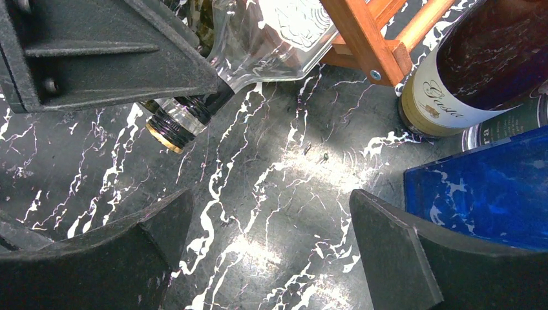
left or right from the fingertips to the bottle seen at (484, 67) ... Right.
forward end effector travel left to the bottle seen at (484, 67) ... 7.5 cm.
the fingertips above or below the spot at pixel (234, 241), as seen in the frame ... Above.
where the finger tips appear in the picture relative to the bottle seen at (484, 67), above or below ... Below.
